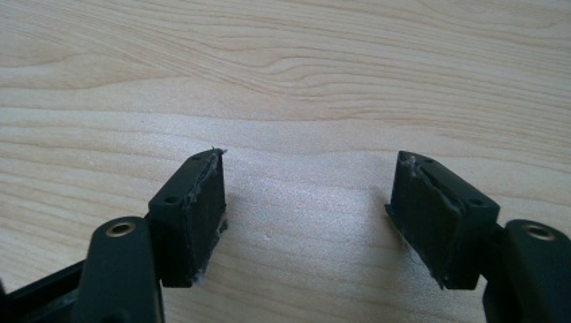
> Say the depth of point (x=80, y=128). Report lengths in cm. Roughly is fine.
around 12 cm
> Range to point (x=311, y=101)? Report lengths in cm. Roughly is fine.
around 13 cm
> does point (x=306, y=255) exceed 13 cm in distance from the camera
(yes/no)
no
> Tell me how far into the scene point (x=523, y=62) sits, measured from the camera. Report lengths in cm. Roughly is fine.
around 14 cm
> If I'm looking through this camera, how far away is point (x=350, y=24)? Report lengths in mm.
around 154 mm
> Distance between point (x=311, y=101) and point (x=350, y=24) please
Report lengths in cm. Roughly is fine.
around 6 cm
